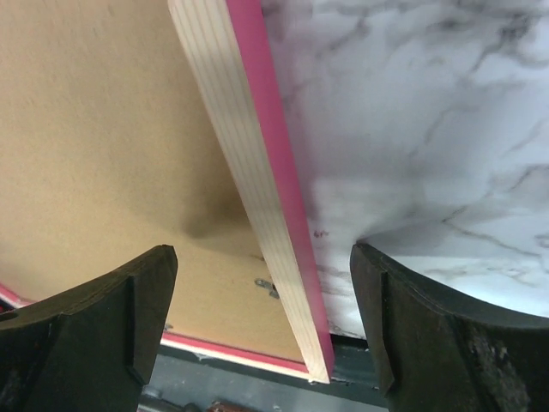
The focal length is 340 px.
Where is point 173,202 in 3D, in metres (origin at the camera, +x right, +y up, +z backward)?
(-0.049, 0.002, -0.159)

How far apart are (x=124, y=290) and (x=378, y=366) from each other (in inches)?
3.39

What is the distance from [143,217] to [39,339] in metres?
0.116

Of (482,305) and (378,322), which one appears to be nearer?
(482,305)

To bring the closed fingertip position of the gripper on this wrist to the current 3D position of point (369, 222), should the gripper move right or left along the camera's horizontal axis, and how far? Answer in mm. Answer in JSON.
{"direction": "right", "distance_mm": 44}

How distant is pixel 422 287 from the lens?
0.301 ft

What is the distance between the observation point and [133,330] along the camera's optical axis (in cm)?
10.3

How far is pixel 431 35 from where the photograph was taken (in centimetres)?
8.1

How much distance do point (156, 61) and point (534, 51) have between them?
10.4cm

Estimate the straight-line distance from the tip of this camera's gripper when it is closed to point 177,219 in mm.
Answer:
48

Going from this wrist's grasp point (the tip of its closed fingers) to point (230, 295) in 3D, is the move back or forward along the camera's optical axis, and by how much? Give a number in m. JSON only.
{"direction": "forward", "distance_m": 0.058}

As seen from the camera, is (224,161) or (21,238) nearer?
(224,161)

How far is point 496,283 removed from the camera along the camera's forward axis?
14.2 centimetres

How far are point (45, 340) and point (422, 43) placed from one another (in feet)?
0.351

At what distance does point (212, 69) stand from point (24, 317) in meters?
0.075

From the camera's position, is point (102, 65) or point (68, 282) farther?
point (68, 282)

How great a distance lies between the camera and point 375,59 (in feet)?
0.293

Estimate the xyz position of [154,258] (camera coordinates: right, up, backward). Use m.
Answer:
(-0.045, -0.019, -0.123)

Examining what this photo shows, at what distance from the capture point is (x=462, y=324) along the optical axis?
0.063 m

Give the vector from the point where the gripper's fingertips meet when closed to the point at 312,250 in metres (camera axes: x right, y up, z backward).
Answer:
(0.023, 0.000, -0.011)

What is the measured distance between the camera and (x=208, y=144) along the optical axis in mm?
126

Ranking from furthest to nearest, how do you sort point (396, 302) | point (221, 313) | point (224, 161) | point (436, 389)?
point (221, 313) > point (224, 161) > point (396, 302) > point (436, 389)

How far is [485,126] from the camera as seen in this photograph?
94mm

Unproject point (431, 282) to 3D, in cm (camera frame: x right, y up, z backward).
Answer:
(4.4, -2.1, -9.6)

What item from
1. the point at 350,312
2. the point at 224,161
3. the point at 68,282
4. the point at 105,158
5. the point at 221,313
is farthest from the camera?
the point at 68,282

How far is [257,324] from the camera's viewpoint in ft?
0.742

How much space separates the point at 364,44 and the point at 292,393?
14.47 inches
